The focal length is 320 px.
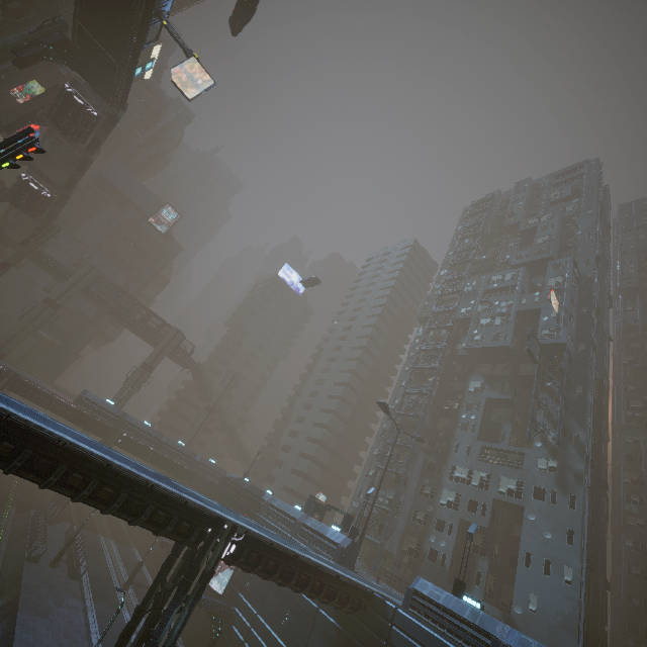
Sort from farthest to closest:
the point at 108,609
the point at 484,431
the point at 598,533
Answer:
1. the point at 484,431
2. the point at 598,533
3. the point at 108,609

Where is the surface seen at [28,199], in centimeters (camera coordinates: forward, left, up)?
(4138, 3769, 1584)

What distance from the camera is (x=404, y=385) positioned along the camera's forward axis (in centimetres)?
4919

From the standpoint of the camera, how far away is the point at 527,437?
1326 inches

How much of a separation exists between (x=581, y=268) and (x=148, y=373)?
228 ft

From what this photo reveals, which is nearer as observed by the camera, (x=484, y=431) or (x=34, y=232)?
(x=484, y=431)

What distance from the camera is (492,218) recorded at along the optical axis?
66250mm

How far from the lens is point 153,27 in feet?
189

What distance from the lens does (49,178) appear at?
4078 centimetres

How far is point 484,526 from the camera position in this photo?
33125 mm

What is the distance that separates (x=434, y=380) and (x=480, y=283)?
1875 centimetres

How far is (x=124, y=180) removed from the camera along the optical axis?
7175 cm

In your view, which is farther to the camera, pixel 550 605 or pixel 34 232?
pixel 34 232

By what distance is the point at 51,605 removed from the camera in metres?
25.2

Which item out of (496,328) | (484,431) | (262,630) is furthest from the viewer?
(496,328)

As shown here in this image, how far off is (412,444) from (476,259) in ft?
127

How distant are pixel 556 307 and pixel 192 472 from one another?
5514 centimetres

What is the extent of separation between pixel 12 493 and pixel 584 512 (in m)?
67.7

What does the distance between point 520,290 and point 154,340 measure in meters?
60.9

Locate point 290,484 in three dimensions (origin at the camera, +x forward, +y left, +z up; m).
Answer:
(54.97, 5.58, -27.40)

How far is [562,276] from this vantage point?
4347 centimetres

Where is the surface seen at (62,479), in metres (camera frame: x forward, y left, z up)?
(12.76, 10.31, -6.16)
